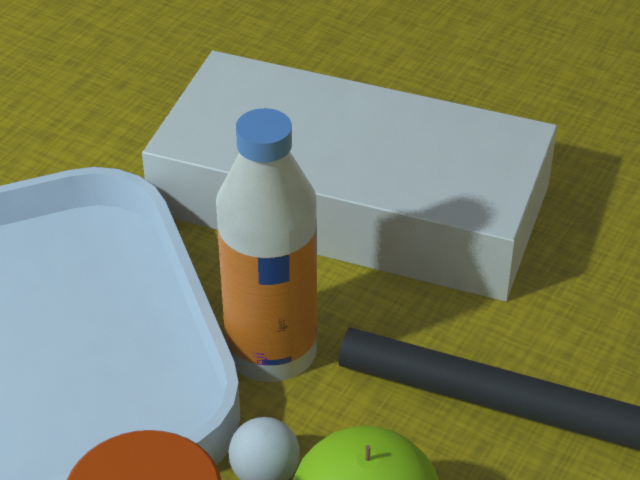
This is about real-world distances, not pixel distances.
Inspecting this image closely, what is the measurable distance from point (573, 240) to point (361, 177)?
153mm

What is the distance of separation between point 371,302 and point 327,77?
0.573 ft

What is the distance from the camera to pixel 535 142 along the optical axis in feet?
3.11

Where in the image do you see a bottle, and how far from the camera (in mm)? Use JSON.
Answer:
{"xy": [268, 252], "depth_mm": 795}

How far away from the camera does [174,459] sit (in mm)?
681

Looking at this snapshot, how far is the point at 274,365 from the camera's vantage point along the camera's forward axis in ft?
2.82

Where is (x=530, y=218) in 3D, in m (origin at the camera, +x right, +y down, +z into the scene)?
(0.137, -0.014, 0.938)

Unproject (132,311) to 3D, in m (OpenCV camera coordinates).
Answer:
(-0.118, 0.045, 0.908)

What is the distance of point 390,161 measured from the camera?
36.76 inches

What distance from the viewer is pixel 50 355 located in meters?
0.88

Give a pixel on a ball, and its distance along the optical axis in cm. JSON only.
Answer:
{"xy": [264, 450], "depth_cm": 78.7}

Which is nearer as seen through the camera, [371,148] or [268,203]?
[268,203]

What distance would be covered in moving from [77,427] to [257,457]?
121 mm

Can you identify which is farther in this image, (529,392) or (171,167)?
(171,167)

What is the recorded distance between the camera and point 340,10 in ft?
3.78

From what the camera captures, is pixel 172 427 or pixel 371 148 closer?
pixel 172 427

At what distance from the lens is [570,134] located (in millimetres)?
1039

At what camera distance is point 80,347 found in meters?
0.89

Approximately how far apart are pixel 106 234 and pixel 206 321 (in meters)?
0.13
